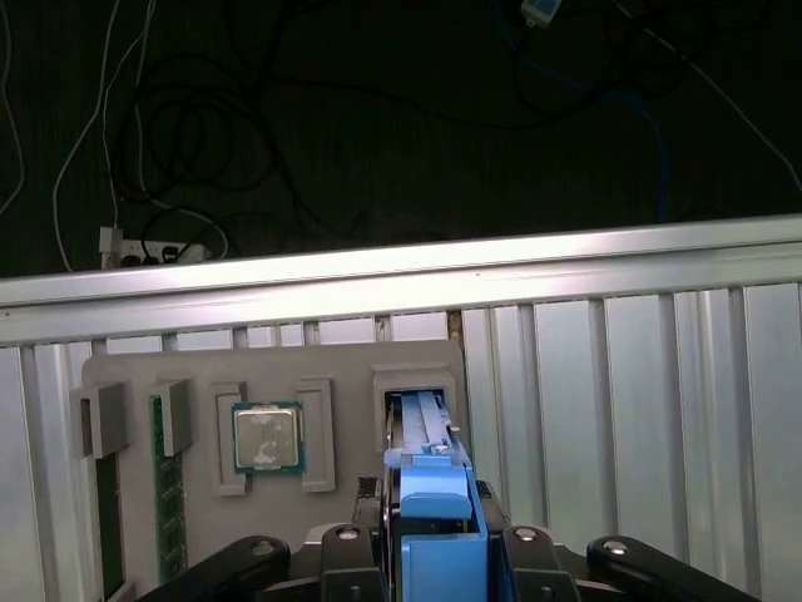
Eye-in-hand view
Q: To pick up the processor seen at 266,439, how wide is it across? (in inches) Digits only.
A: 1.4
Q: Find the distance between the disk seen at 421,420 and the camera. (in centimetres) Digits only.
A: 18.8
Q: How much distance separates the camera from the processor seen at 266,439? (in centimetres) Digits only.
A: 25.8
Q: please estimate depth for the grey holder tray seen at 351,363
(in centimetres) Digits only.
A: 27.0
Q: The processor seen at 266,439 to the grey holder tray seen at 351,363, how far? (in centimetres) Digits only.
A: 5.9
